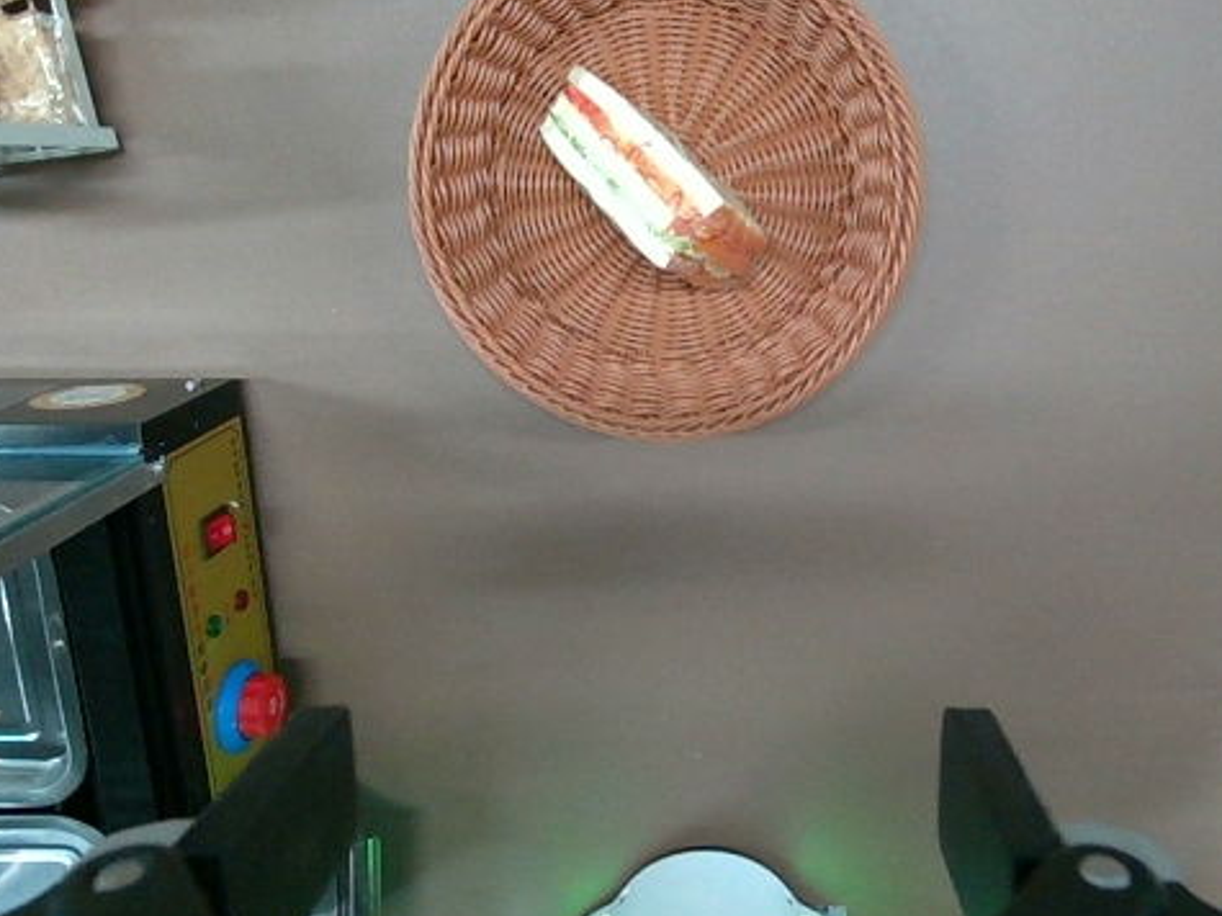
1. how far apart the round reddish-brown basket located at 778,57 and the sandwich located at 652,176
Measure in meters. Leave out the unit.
0.130
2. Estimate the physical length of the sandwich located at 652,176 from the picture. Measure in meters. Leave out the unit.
0.147
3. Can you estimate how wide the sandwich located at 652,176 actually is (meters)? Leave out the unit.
0.052
